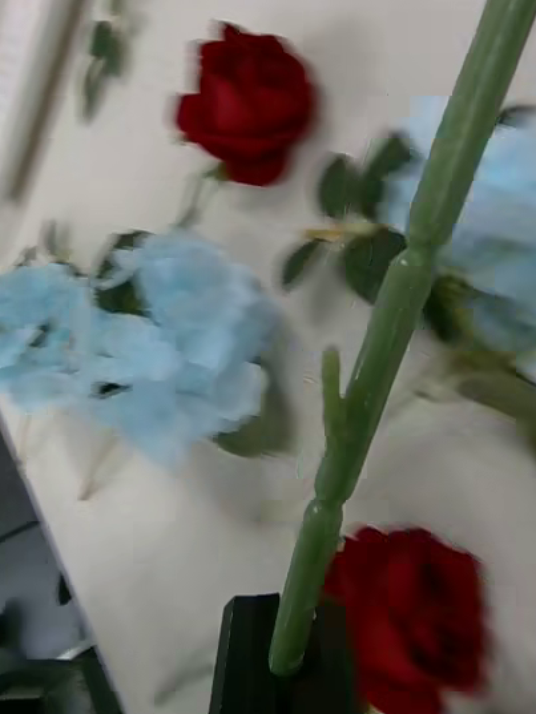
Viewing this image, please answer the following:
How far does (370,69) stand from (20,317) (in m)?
0.335

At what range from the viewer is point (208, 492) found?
395 mm

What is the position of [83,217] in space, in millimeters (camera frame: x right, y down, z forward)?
(-201, -152, 570)

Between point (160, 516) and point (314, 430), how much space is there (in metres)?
0.180

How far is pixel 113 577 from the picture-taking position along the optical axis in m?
0.478

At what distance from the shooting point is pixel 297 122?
0.326m

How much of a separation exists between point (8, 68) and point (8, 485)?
2.373 metres

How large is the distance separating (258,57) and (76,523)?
45.5cm

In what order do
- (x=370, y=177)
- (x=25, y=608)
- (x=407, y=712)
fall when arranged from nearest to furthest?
1. (x=407, y=712)
2. (x=370, y=177)
3. (x=25, y=608)

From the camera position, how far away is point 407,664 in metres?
0.208

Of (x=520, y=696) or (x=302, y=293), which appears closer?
(x=520, y=696)

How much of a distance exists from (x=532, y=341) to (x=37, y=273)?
0.404 m

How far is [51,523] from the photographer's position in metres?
0.570

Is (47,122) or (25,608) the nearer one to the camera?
(47,122)

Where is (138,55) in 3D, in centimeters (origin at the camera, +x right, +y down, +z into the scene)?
(-12.8, -30.1, 51.5)

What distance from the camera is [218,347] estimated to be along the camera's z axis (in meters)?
0.312

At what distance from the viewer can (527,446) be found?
24.2cm

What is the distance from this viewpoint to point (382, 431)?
0.970 feet

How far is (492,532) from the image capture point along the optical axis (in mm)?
250

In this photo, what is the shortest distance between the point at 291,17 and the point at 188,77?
0.120 m

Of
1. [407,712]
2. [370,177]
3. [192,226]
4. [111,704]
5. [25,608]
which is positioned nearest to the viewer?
[407,712]

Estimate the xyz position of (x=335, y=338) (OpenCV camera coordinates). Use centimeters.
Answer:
(4.2, -1.2, 32.2)
